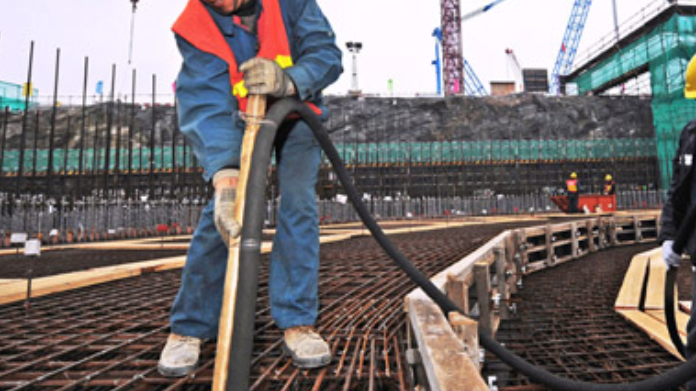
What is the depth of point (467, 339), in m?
1.786
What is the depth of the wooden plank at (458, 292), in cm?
268.9
